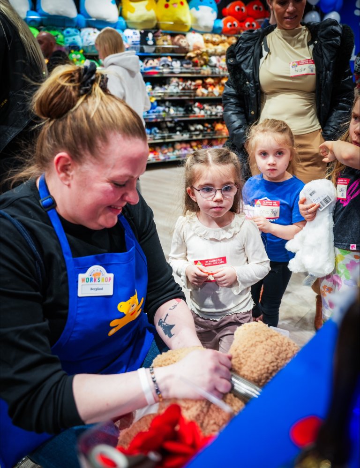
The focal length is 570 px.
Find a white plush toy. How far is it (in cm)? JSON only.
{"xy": [316, 232], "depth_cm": 165.0}
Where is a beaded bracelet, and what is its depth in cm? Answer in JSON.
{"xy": [155, 383], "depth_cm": 101.8}
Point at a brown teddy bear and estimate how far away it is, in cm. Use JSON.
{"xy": [246, 364], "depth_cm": 108.5}
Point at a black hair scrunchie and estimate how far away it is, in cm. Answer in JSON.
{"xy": [87, 77], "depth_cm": 115.5}
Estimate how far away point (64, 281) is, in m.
1.145
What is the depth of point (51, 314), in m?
1.144
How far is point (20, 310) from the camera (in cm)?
104.9
